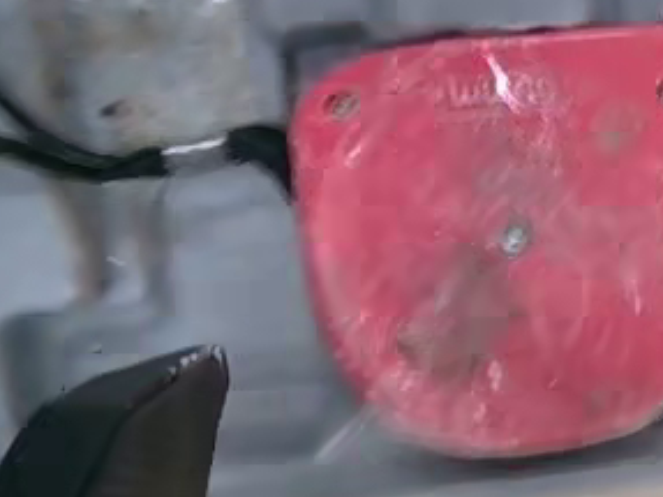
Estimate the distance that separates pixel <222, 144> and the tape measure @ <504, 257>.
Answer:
4.7 cm
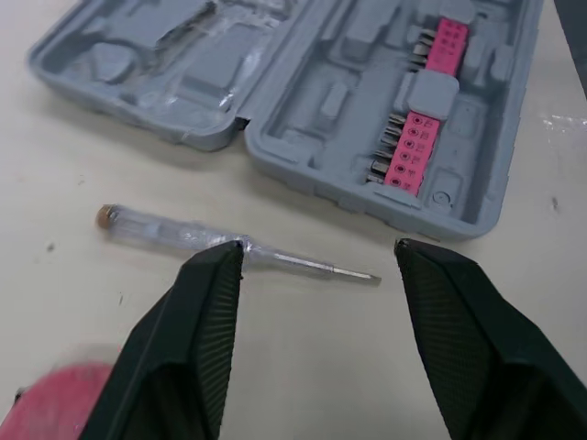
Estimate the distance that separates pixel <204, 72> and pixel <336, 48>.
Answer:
7.7 cm
